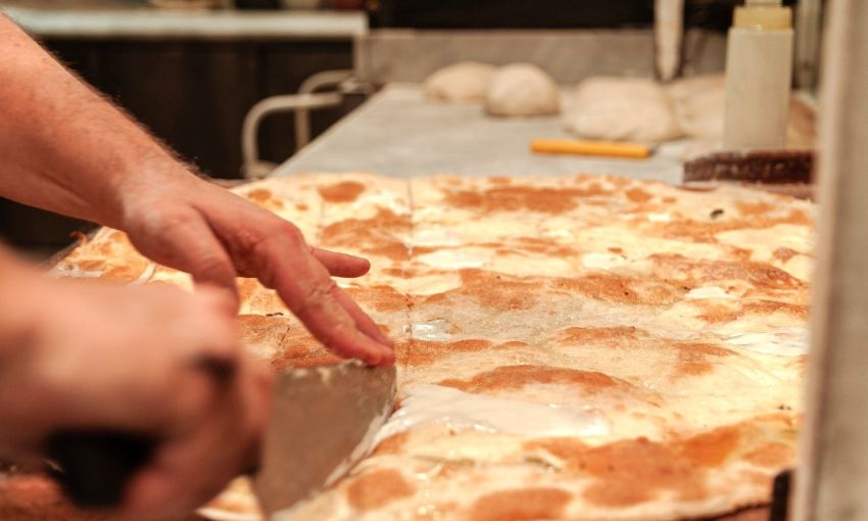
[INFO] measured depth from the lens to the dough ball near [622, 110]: 1.9 m
